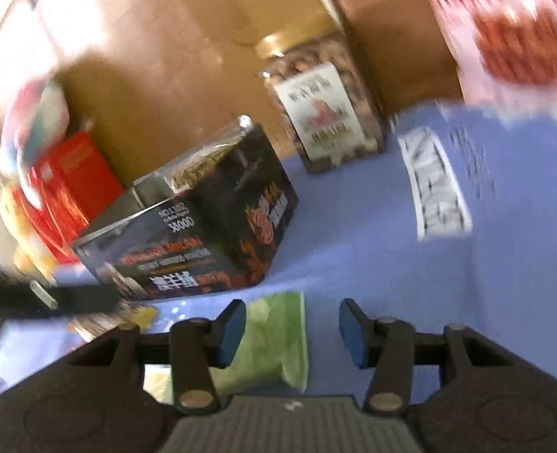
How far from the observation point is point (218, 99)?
0.432 m

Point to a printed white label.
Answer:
(433, 186)

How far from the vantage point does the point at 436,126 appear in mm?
268

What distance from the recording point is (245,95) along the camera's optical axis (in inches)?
16.50

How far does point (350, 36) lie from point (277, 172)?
202 mm

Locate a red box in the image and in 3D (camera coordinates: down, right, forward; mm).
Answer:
(70, 191), at (-56, -329, 430)

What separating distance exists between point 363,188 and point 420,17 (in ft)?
0.720

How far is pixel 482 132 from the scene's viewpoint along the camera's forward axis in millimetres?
220

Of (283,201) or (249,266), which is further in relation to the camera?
(283,201)

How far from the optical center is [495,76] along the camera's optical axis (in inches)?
9.18

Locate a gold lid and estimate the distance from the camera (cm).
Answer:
[297,35], 27.7 cm

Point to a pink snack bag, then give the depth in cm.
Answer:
(528, 35), 16.9 cm

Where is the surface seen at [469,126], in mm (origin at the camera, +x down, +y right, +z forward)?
(-88, 166, 236)

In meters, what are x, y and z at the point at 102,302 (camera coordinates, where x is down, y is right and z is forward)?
(0.052, -0.124, 0.196)

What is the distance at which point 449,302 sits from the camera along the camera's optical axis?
0.128 meters

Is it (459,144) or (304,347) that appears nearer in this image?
(304,347)

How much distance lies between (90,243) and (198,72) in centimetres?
28.1

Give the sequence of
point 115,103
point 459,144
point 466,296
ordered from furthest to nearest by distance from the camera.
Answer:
point 115,103 → point 459,144 → point 466,296

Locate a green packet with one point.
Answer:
(273, 341)

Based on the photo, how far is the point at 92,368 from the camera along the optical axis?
0.061m

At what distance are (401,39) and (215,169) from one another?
27.1 centimetres

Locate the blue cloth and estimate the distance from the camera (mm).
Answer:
(536, 255), 114 mm

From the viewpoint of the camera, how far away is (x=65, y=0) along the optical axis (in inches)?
13.73
